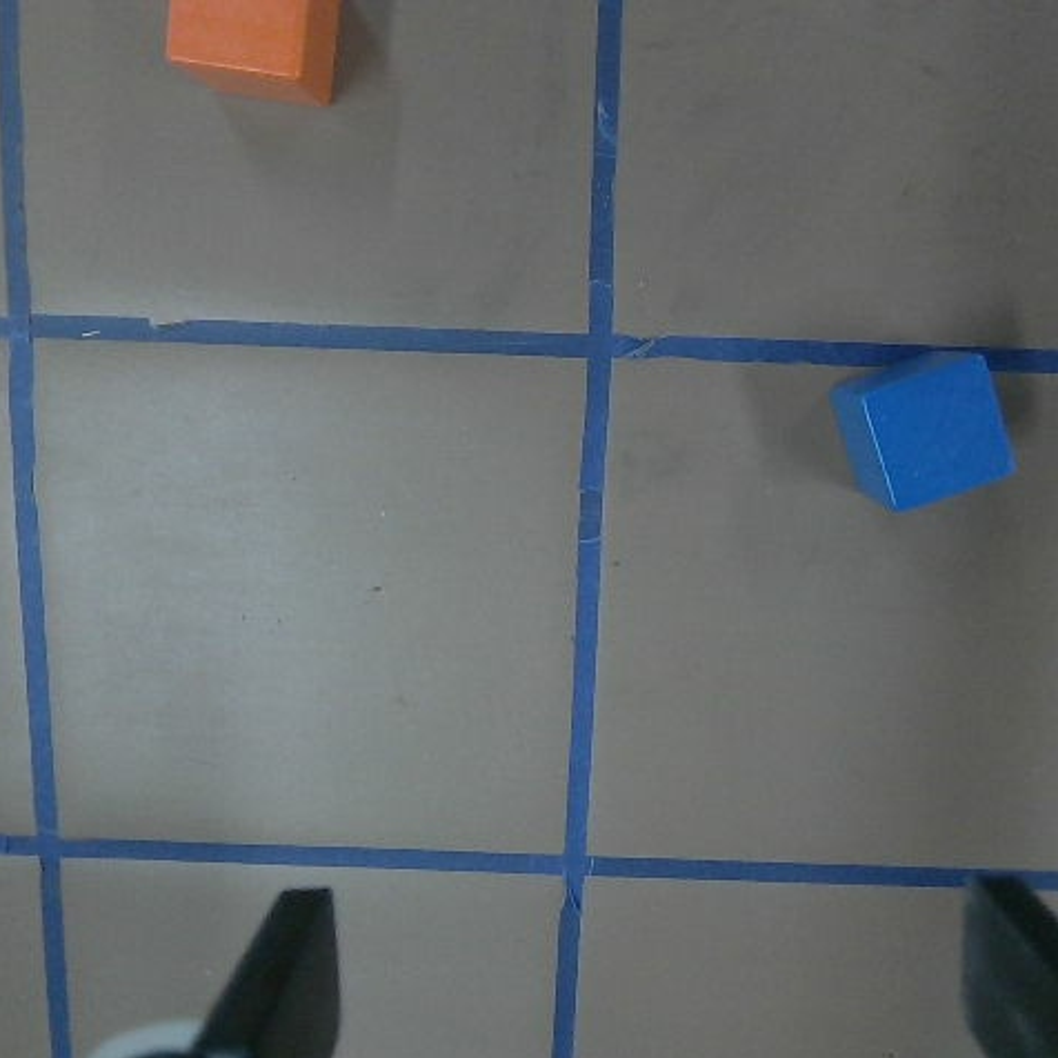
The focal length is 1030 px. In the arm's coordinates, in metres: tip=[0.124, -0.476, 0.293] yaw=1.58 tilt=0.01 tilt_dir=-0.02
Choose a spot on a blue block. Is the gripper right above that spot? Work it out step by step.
Blue block: at (923, 430)
Spot straight below the gripper: (596, 582)
Gap right in the image: about 0.124 m
Gap up in the image: about 0.066 m
Image right, in the arm's axes = (cos(yaw), sin(yaw)) = (cos(1.58), sin(1.58)) = (-0.009, 1.000)
Image up, in the arm's axes = (-sin(yaw), cos(yaw)) = (-1.000, -0.009)
Move = gap right * image right + gap up * image up = 0.124 * (-0.009, 1.000) + 0.066 * (-1.000, -0.009) = (-0.067, 0.123) m
Target = tip + move = (0.124, -0.476) + (-0.067, 0.123) = (0.057, -0.353) m
Distance to move = sqrt((-0.067)^2 + 0.123^2) = 0.140 m
Lined up (within 0.02 m)? 0.140 >= 0.02, so no
